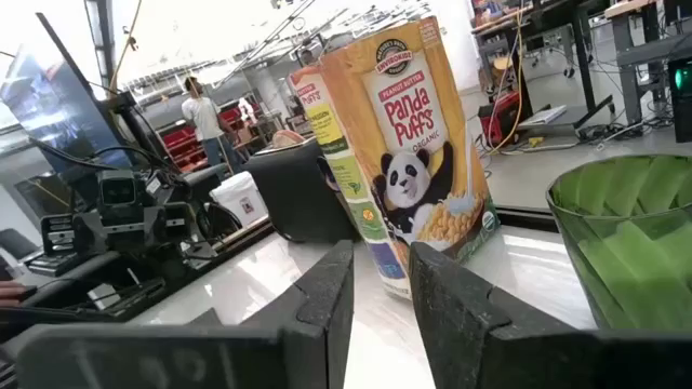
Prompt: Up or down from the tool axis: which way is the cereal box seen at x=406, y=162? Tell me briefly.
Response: Move down.

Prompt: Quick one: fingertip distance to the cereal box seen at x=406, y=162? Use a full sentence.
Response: The fingertips are 258 millimetres from the cereal box seen at x=406, y=162.

